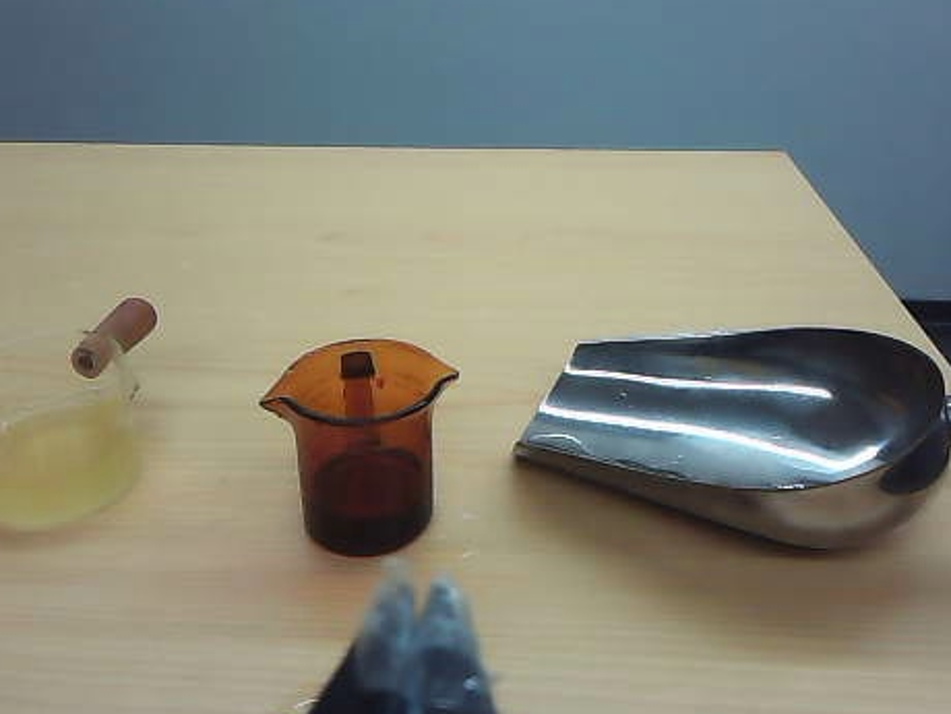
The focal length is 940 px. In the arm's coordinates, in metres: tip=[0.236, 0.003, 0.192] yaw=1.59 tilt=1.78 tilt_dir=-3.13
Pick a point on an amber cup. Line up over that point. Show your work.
Amber cup: pixel (362, 450)
Going straight down, the gripper lands: below the picture
Error right in the picture ≈ -0.045 m
Error up in the picture ≈ 0.205 m
Picture right, in the arm's axes = (cos(yaw), sin(yaw)) = (cos(1.59), sin(1.59)) = (-0.019, 1.000)
Picture up, in the arm's axes = (-sin(yaw), cos(yaw)) = (-1.000, -0.019)
Move = error right · picture right + error up · picture up = -0.045 · (-0.019, 1.000) + 0.205 · (-1.000, -0.019) = (-0.204, -0.049) m
New position = tip + move = (0.236, 0.003) + (-0.204, -0.049) = (0.032, -0.046) m
Length of the move = √((-0.204)² + (-0.049)²) = 0.210 m
Lined up to begin with (within 0.02 m)? 0.210 ≥ 0.02, so no
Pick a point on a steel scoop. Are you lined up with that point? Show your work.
Steel scoop: pixel (745, 429)
Going straight down, the gripper lands: below the picture
Error right in the picture ≈ 0.102 m
Error up in the picture ≈ 0.260 m
Picture right, in the arm's axes = (cos(yaw), sin(yaw)) = (cos(1.59), sin(1.59)) = (-0.019, 1.000)
Picture up, in the arm's axes = (-sin(yaw), cos(yaw)) = (-1.000, -0.019)
Move = error right · picture right + error up · picture up = 0.102 · (-0.019, 1.000) + 0.260 · (-1.000, -0.019) = (-0.262, 0.097) m
New position = tip + move = (0.236, 0.003) + (-0.262, 0.097) = (-0.026, 0.100) m
Length of the move = √((-0.262)² + 0.097²) = 0.279 m
Lined up (within 0.02 m)? 0.279 ≥ 0.02, so no
